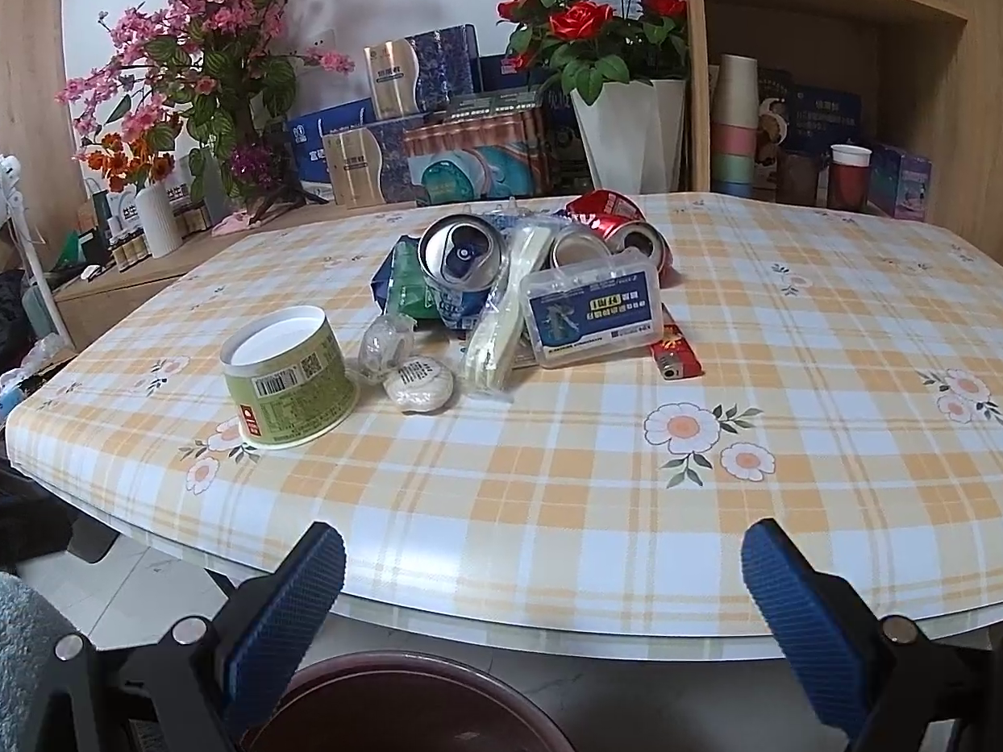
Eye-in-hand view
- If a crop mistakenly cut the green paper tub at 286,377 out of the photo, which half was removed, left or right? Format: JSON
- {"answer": "left"}
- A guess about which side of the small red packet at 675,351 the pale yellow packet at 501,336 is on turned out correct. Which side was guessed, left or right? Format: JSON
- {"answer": "left"}
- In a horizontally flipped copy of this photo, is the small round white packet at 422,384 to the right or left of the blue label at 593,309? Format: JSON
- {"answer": "right"}
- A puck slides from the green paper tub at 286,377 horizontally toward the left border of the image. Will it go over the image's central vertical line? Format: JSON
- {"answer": "no"}
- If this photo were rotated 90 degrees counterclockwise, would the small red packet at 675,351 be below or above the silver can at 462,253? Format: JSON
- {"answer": "above"}
